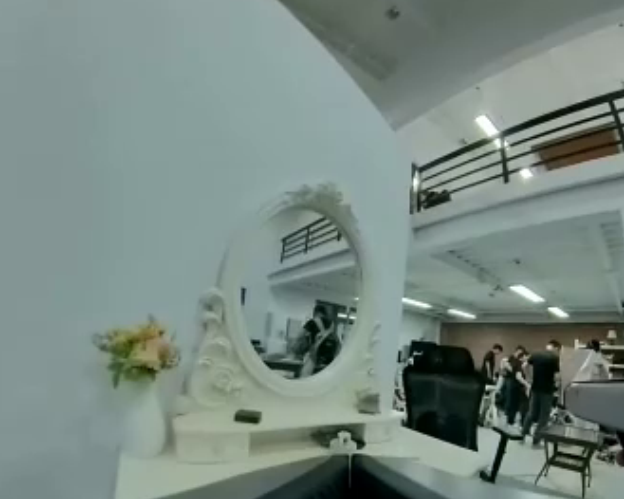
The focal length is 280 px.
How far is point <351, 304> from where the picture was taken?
~42.7 inches
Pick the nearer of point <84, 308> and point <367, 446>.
point <84, 308>
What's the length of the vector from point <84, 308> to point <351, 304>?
~33.9 inches
